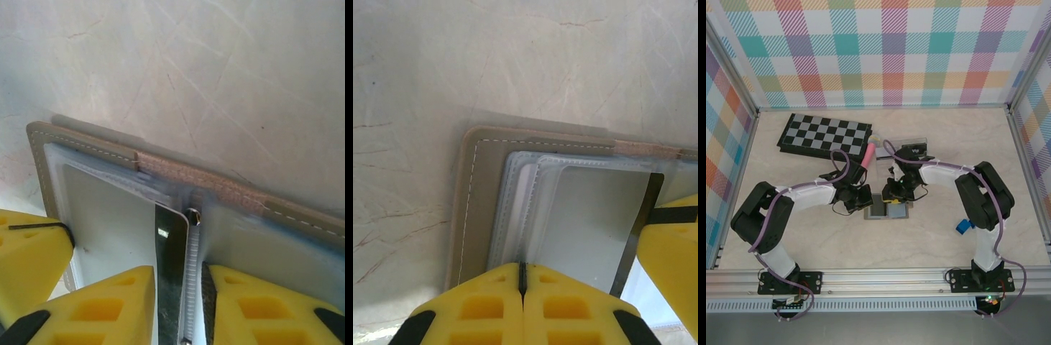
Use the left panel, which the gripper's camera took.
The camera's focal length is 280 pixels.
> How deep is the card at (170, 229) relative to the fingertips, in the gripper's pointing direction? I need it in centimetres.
0.6
